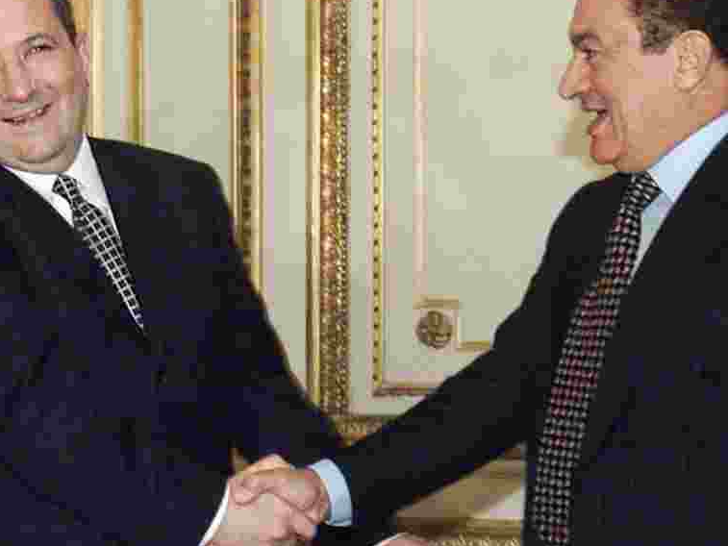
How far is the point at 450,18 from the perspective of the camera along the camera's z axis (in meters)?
4.71

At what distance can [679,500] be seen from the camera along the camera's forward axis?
99.8 inches

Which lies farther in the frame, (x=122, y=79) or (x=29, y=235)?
(x=122, y=79)

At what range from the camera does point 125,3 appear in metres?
4.92

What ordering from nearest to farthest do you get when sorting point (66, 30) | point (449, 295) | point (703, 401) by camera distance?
point (703, 401), point (66, 30), point (449, 295)

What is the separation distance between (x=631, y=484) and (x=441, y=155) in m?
2.25

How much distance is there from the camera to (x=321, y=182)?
4.76 m

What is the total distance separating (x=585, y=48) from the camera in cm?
289

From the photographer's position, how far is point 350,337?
4779mm

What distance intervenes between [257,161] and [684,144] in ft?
7.15

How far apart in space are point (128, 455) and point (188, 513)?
14cm

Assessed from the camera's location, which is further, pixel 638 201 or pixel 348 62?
pixel 348 62

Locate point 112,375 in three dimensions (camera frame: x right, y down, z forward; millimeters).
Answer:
(-414, 169, 2843)

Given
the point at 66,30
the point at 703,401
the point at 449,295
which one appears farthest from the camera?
the point at 449,295

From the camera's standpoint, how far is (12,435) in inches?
108

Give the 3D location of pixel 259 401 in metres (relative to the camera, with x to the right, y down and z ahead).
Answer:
(-0.19, 0.24, 3.18)

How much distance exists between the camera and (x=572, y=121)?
4.65 meters

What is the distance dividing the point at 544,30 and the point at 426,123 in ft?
1.33

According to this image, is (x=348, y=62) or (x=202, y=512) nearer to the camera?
(x=202, y=512)

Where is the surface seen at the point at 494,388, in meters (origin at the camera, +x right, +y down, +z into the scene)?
(0.24, 0.21, 3.16)

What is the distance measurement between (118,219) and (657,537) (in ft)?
3.48

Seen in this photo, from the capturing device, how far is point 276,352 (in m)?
3.21

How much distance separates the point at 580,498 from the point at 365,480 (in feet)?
2.12
